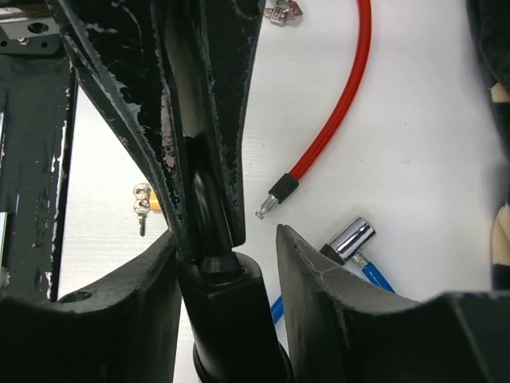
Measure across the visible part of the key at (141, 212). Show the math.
Actual size ≈ 3.4 cm
Opposite edges: (141, 199), (141, 235)
Size in the image = 235 - 199 = 36 px
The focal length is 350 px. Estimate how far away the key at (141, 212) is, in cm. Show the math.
Depth = focal length · actual size / size in the image = 350 · 3.4 / 36 = 33.1 cm
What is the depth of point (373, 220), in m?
0.325
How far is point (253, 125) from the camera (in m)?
0.338
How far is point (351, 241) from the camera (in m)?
0.299
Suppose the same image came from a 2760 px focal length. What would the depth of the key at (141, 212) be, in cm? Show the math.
Depth = focal length · actual size / size in the image = 2760 · 3.4 / 36 = 260.7 cm
